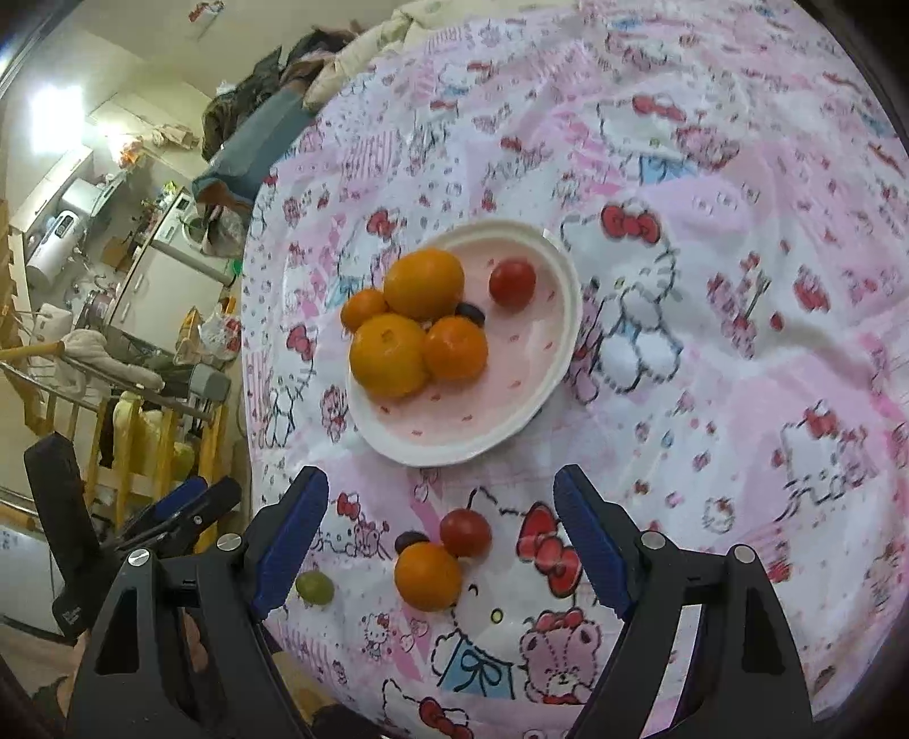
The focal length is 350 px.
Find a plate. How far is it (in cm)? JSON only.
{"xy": [446, 424], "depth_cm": 24.1}
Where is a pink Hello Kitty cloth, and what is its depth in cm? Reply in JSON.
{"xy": [717, 208], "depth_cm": 16.0}
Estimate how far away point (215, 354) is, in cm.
173.9
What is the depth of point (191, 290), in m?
2.069
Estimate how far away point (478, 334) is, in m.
0.230
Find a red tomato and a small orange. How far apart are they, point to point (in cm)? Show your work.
Red tomato: at (512, 281), depth ≈ 22.8 cm
Small orange: at (455, 350), depth ≈ 22.5 cm
Gap in the image plane ≈ 6.2 cm
Depth gap = 22.8 - 22.5 = 0.3 cm
Straight-line distance = √(gap in the image plane² + depth gap²) = √(6.2² + 0.3²) = 6.2 cm
